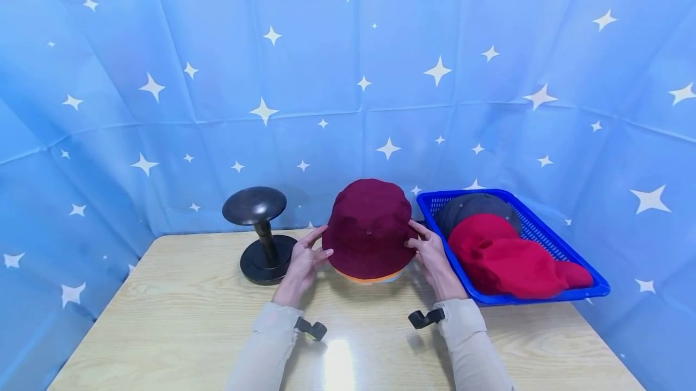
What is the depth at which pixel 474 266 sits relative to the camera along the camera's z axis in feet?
1.603

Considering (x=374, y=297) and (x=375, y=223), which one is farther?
(x=374, y=297)

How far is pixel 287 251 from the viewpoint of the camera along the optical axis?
66.1cm

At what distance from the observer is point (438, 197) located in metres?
0.709

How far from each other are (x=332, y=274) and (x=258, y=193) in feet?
0.919

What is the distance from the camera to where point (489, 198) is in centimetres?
60.5

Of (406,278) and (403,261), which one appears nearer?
(403,261)

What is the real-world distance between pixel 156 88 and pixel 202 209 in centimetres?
33.3

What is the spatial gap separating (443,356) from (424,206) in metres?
0.362

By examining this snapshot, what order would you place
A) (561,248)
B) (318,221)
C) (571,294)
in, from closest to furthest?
(571,294) < (561,248) < (318,221)

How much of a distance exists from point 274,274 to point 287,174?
0.271m

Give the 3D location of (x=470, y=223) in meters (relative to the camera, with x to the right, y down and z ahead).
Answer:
(0.282, 0.068, 0.559)

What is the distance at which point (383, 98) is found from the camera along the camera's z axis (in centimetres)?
56.2

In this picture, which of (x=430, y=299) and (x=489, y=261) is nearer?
(x=489, y=261)

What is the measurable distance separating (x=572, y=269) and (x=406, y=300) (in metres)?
0.315

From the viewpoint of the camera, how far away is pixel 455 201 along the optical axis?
0.637 meters

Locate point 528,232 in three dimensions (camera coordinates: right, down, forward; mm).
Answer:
(451, 99, 616)

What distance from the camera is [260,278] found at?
1.973 ft

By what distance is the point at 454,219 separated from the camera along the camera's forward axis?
626mm

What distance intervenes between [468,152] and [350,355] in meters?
0.580

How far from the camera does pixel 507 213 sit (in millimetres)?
589

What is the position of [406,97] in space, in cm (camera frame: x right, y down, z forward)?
(14.5, -23.7, 56.3)

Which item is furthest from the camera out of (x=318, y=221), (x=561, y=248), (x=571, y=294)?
(x=318, y=221)
